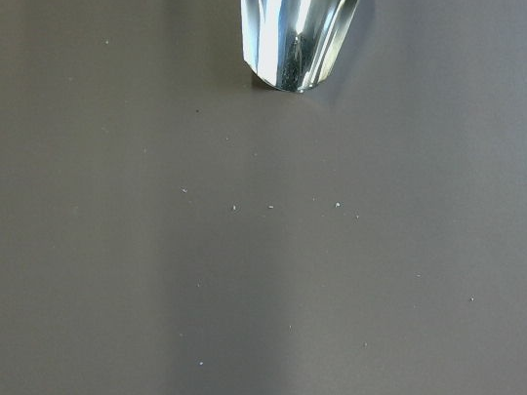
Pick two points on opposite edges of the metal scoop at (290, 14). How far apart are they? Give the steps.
Real span ~ 8.3 cm
Edge pixels: (241, 14), (354, 14)
Span in pixels = 354 - 241 = 113 px
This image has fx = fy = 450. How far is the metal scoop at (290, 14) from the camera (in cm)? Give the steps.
Depth = focal length * real span / span in pixels = 450 * 8.3 / 113 = 33.1 cm
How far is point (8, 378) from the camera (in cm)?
35.1
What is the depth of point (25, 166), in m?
0.37
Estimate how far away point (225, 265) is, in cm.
34.7
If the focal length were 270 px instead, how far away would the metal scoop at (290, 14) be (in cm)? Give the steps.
Depth = focal length * real span / span in pixels = 270 * 8.3 / 113 = 19.8 cm
